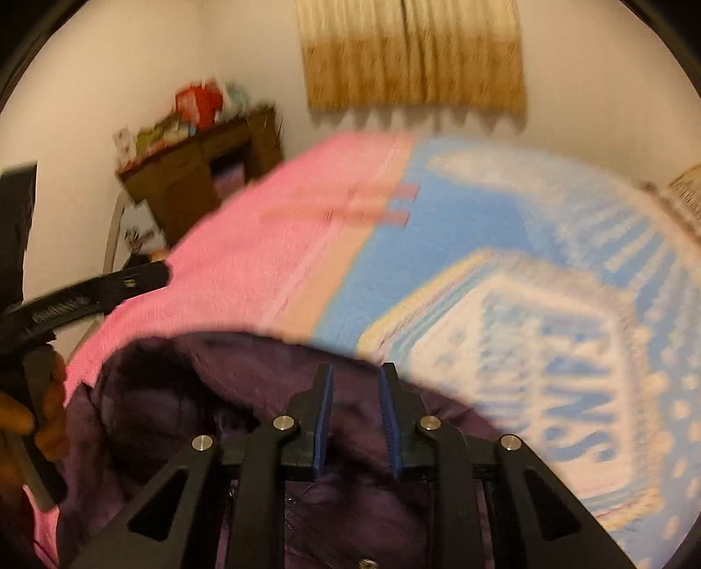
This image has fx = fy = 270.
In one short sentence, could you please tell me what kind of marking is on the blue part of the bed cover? It has a large pale badge-like shape with blue lettering on it.
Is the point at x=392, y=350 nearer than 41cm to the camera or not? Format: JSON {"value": true}
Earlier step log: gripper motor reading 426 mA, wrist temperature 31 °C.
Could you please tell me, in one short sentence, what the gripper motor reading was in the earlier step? The gripper motor reading was 426 mA.
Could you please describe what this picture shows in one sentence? A gripper is positioned over a crumpled dark purple garment on a bed with a pink and blue printed cover, with a wooden desk and a curtain in the background.
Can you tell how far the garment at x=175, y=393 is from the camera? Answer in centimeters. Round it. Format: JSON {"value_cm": 18}
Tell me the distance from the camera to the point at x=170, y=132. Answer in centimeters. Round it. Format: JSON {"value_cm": 110}
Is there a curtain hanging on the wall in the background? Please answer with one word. Yes
